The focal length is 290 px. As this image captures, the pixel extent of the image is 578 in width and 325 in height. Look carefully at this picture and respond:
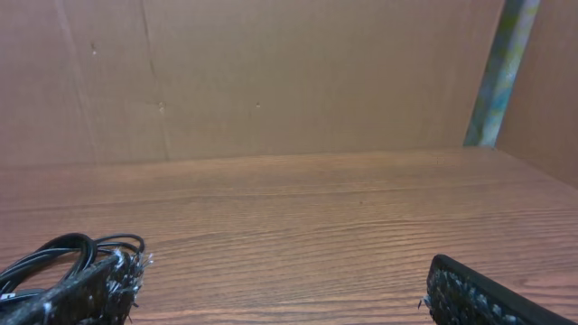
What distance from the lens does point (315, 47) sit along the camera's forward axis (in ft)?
1.86

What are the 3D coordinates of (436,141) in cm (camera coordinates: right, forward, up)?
(34.8, 67.5, 4.6)

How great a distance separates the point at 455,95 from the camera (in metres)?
0.64

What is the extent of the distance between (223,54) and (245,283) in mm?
417

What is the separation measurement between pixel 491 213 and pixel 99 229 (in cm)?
57.3

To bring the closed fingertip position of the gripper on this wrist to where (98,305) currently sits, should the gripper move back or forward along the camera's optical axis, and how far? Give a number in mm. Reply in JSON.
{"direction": "back", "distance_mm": 17}

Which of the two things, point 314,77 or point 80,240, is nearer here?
point 80,240

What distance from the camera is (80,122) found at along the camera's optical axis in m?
0.58

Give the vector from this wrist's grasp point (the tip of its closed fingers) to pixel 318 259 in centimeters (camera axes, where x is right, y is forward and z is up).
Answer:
(3.9, 26.1, -8.5)

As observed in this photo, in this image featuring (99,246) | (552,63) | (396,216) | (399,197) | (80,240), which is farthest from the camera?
(552,63)

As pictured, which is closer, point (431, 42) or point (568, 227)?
point (568, 227)

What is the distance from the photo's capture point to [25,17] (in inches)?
19.68

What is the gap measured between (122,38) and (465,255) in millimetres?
641

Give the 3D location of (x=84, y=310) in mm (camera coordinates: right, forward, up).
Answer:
(-50, 73, -37)

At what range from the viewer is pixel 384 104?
62.7 cm

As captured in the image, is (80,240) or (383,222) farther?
(383,222)

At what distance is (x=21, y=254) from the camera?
368mm

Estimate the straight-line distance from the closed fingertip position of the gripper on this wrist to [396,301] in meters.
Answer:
0.26

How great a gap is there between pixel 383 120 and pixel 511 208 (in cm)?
28.8

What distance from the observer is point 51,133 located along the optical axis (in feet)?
1.90

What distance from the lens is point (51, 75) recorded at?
0.54 metres

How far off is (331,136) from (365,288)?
0.38m

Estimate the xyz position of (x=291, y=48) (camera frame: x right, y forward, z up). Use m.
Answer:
(0.009, 0.564, 0.218)

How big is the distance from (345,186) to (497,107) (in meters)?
0.47

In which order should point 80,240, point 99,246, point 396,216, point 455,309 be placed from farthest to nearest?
1. point 396,216
2. point 99,246
3. point 80,240
4. point 455,309

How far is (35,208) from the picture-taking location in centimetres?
46.2

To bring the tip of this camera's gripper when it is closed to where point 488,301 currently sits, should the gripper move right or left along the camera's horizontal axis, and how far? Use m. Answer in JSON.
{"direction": "right", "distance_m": 0.047}
